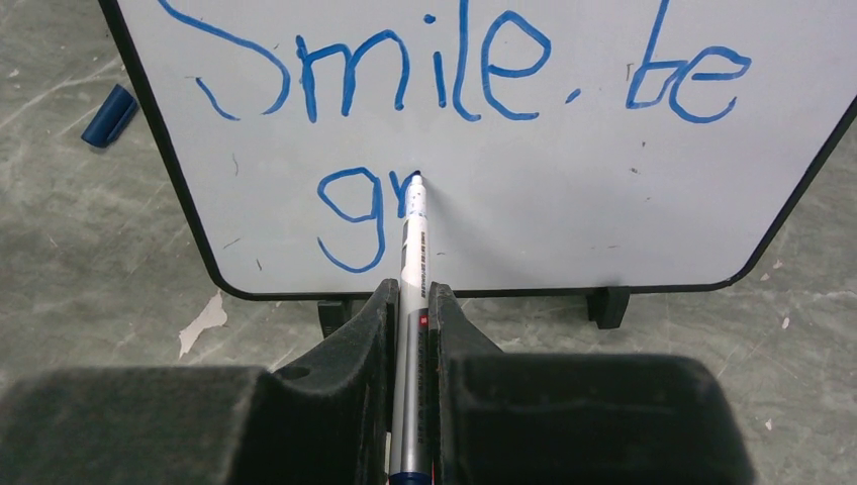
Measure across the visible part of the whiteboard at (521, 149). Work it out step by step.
Real span ~ 30.0 cm
Edges: (161, 149), (831, 149)
Apparent span = 831 - 161 = 670 px
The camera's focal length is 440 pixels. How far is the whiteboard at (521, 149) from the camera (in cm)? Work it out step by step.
Distance from the camera = focal length * real span / apparent span = 440 * 30.0 / 670 = 19.7 cm
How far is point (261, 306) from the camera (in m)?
0.261
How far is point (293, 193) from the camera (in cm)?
20.1
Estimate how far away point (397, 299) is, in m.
0.138
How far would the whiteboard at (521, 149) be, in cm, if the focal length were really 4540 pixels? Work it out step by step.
Distance from the camera = focal length * real span / apparent span = 4540 * 30.0 / 670 = 203.3 cm
